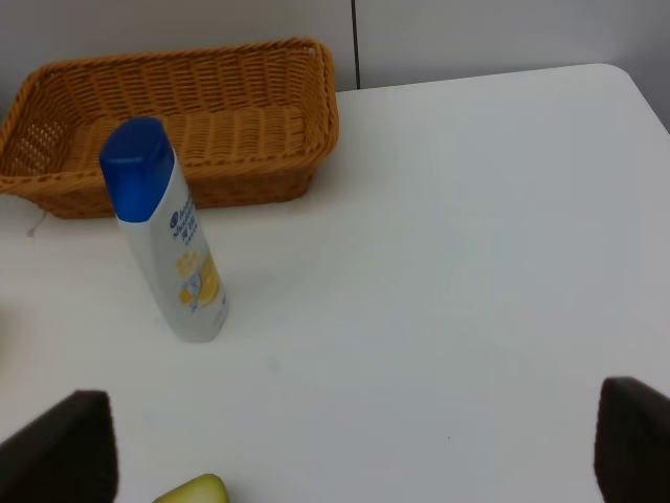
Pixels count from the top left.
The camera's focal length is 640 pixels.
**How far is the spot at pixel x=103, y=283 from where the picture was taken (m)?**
about 0.529 meters

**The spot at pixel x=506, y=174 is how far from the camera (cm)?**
about 58.3 centimeters

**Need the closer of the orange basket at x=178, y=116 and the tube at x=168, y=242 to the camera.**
the tube

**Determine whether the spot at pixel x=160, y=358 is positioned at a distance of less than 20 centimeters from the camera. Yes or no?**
no

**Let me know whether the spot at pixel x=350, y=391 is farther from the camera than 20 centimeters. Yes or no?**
yes

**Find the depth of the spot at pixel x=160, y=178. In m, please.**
about 0.370 meters

